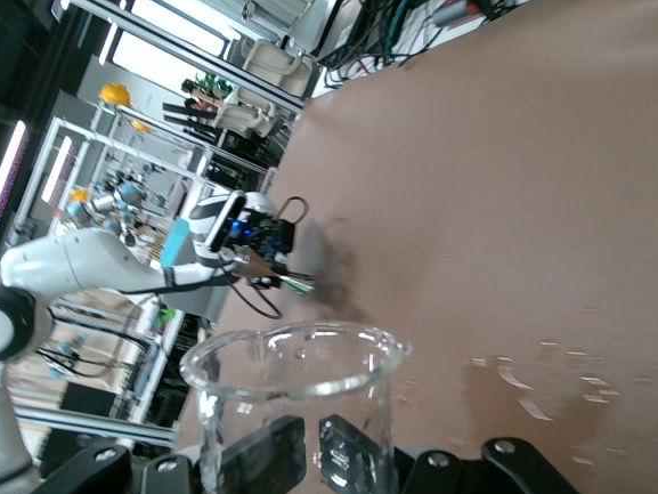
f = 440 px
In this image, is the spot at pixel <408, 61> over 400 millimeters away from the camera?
Yep

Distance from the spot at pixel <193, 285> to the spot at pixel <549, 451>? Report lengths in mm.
578 millimeters

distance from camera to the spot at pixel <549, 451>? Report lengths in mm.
319 millimeters

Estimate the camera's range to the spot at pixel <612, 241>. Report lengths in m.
0.333 meters

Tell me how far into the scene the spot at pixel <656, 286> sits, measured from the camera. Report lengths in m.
0.292 meters

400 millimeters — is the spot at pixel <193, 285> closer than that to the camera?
Nope

